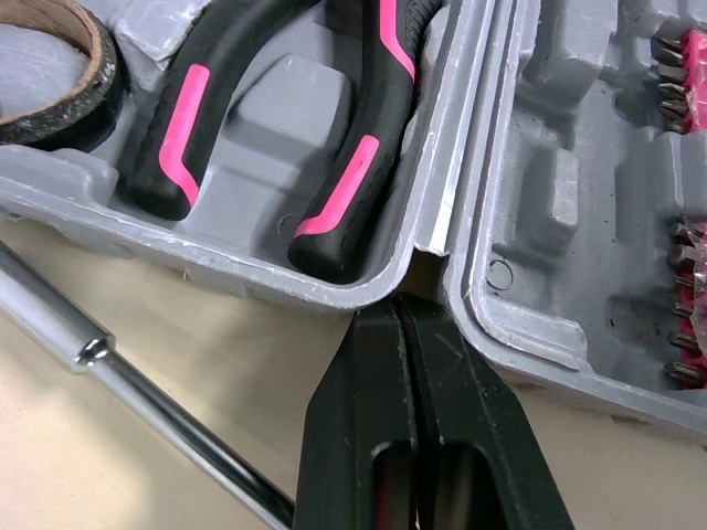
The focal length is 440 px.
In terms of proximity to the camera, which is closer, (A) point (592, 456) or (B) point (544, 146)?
(A) point (592, 456)

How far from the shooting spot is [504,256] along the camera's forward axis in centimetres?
10.8

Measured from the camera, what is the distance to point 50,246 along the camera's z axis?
0.301 feet

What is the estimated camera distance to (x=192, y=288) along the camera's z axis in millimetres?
96

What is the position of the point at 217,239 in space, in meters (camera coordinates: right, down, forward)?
(-0.030, -0.006, 0.093)

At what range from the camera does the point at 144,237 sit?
7.2 centimetres

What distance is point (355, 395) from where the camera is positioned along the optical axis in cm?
6.2

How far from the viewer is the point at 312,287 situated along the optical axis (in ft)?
0.247

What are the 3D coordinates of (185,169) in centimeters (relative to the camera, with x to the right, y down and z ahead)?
(-3.5, -2.0, 8.7)

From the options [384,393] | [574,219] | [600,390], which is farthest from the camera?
[574,219]

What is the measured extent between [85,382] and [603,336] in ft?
0.384

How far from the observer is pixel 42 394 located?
0.082 m

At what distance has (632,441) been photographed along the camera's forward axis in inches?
4.01

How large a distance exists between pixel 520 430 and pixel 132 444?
0.232 feet

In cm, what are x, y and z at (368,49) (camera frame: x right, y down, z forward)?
(0.3, -5.5, 10.9)

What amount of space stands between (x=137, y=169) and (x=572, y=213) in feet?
0.335

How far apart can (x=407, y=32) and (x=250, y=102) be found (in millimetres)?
46

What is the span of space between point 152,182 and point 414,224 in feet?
0.170

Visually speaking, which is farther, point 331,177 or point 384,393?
point 331,177

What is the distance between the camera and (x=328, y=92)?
0.340ft

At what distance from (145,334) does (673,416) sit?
0.109 metres

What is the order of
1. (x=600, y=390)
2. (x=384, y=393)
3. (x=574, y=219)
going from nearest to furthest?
(x=384, y=393)
(x=600, y=390)
(x=574, y=219)

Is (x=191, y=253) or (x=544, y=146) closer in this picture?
(x=191, y=253)
